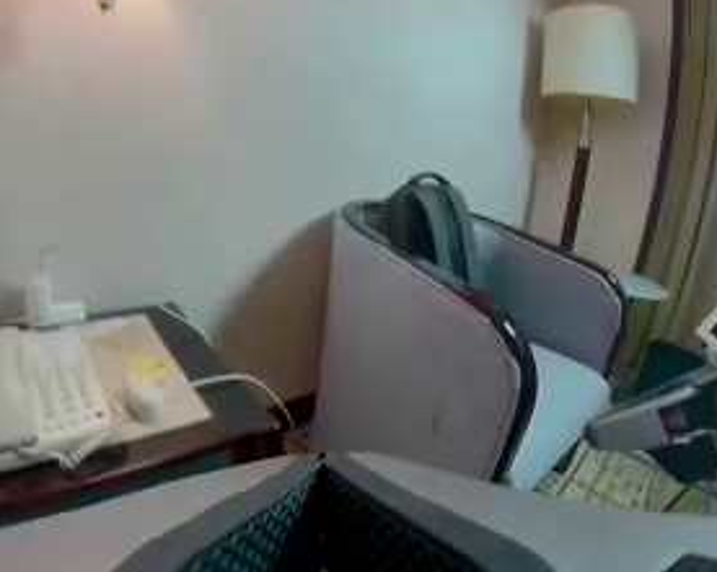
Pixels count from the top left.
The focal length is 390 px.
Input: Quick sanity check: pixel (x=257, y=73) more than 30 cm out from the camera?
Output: Yes.
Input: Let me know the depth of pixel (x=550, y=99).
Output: ~169.8 cm.
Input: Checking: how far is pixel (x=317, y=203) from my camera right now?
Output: ~100.0 cm.
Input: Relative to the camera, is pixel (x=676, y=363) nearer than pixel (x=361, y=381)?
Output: No.
